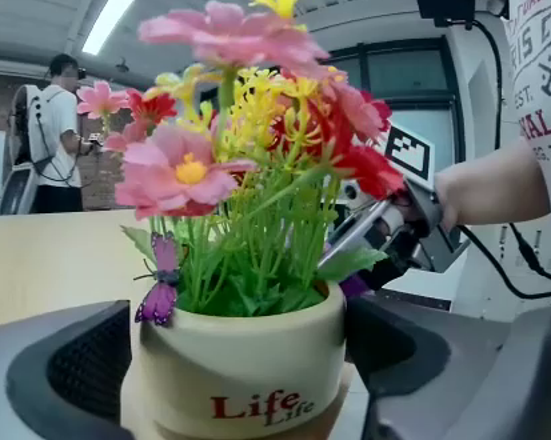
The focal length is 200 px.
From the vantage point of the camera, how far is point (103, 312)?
86 millimetres

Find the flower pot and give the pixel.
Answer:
(238, 363)

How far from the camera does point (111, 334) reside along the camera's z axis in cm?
8.6

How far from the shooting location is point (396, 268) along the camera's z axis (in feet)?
0.71

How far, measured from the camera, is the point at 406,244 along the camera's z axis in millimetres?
203

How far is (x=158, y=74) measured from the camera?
108.73 inches

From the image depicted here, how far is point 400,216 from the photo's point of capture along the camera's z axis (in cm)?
18.2

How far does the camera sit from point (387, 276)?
0.22 m

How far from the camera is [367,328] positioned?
109mm
